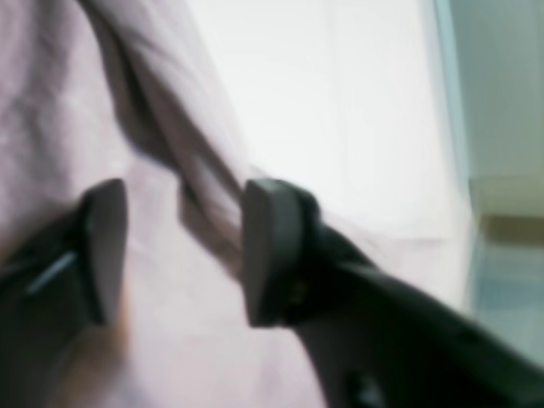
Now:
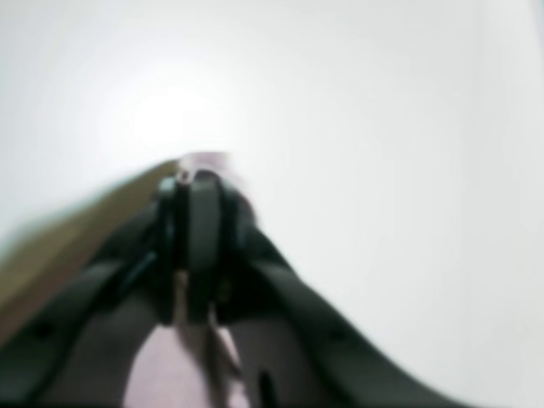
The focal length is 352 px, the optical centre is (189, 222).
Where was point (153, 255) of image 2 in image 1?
on the gripper
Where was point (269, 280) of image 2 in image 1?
on the gripper
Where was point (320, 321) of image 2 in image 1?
on the gripper
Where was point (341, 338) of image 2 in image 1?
on the gripper
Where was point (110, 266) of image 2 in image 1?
on the gripper
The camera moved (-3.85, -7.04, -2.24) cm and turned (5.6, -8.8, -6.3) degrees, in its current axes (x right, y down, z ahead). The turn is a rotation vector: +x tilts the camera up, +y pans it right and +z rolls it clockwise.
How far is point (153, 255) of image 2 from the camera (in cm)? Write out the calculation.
Match in image 1: it moves with the camera, so can't triangulate
Depth by eye ≈ 8.8 cm
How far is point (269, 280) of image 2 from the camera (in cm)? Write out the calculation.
Match in image 1: it moves with the camera, so can't triangulate
Depth by eye ≈ 7.7 cm
